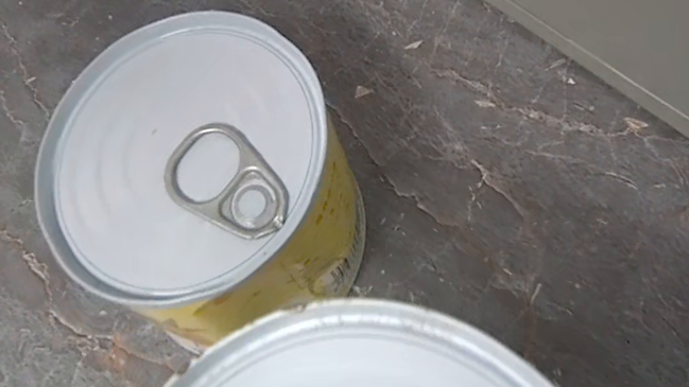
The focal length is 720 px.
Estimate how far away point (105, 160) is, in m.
0.181
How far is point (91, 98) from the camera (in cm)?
18.8
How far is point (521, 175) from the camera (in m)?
0.224
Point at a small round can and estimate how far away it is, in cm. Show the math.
Location: (196, 183)
Endpoints: (45, 237), (331, 126)
Size in the image = sqrt((331 - 45)^2 + (237 - 126)^2) = 307 px
Physical size: about 7.4 cm
Depth = focal length * physical size / size in the image = 720 * 7.4 / 307 = 17.4 cm
